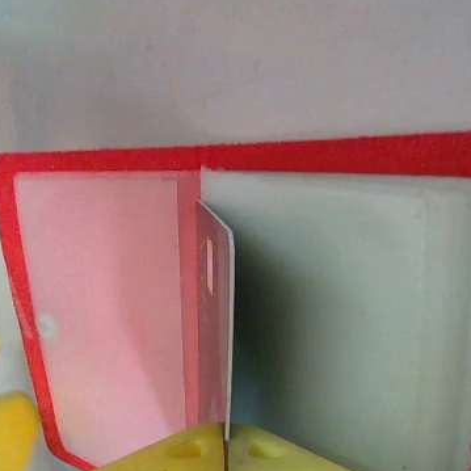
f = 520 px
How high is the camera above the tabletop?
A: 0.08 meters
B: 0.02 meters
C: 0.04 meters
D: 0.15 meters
A

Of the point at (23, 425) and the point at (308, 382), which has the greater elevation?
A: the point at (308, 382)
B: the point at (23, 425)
B

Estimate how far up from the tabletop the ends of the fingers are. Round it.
0.02 meters

